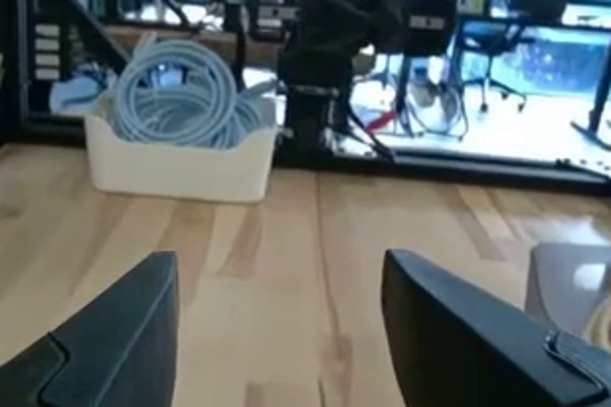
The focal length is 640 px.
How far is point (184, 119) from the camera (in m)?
0.731
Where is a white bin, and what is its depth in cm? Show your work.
Position in the image: (133, 168)
Opposite edges: (87, 147), (273, 151)
Size in pixels = sqrt((273 - 87)^2 + (151 - 147)^2) = 186 px
Real size: about 18.5 cm
Distance from the camera = focal length * real size / size in pixels = 640 * 18.5 / 186 = 63.7 cm
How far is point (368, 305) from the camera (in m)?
0.487
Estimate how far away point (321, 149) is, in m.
0.767
